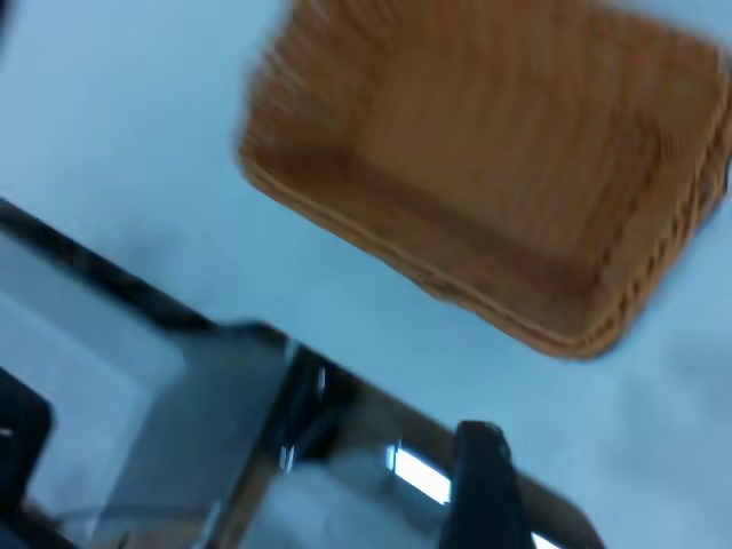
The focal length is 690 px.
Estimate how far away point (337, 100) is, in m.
0.605
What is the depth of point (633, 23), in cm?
43.4
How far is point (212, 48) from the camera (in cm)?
70.9
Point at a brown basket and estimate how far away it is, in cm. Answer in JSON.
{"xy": [502, 160], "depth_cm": 57.4}
